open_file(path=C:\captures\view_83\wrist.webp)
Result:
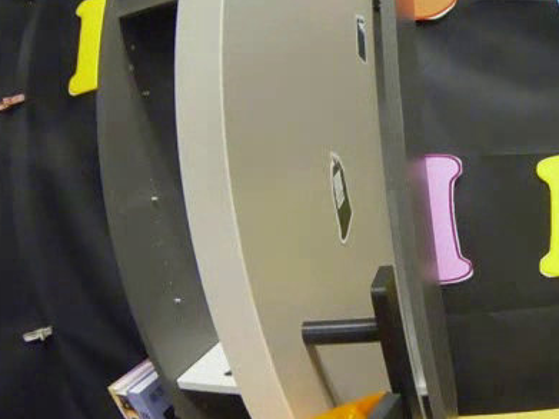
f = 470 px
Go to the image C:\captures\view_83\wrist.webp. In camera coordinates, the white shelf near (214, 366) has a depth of 63.5 centimetres.
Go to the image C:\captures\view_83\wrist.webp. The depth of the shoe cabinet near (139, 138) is 61.8 centimetres.
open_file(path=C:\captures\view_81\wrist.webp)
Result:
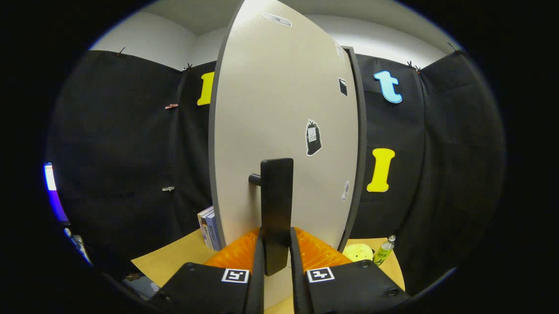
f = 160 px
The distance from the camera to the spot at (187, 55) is 94.5 centimetres.
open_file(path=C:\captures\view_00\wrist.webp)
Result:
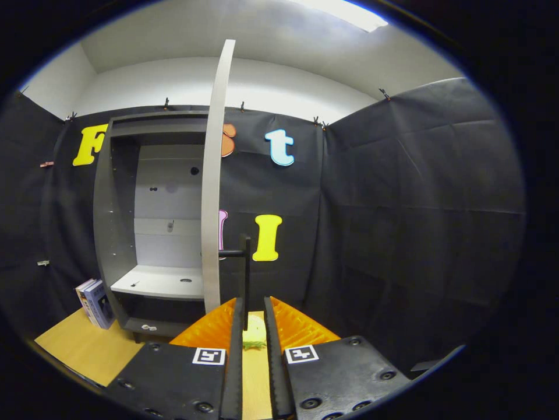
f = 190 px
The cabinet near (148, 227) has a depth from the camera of 63.5 centimetres.
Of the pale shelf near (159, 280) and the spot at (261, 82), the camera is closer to the pale shelf near (159, 280).
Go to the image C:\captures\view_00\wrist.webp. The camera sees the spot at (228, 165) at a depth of 97.9 centimetres.
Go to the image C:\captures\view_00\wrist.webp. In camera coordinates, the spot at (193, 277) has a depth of 57.4 centimetres.
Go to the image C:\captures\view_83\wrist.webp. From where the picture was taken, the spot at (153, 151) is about 65.0 centimetres away.
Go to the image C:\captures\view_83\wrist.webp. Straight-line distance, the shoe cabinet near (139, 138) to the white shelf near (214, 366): 35.8 centimetres.
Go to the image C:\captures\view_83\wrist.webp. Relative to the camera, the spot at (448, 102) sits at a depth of 88.9 centimetres.
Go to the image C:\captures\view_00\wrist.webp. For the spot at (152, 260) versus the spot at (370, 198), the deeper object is the spot at (370, 198).
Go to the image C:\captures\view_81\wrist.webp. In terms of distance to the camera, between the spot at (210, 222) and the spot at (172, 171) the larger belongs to the spot at (172, 171).
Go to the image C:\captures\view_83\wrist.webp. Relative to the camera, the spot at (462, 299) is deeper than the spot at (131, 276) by 38.2 centimetres.
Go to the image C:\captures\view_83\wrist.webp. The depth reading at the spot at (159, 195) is 65.8 centimetres.
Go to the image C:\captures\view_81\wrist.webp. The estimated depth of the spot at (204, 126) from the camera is 93.4 centimetres.
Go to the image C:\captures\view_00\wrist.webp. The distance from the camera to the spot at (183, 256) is 68.5 centimetres.
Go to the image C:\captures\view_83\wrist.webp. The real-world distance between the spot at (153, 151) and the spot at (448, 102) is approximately 59.5 centimetres.
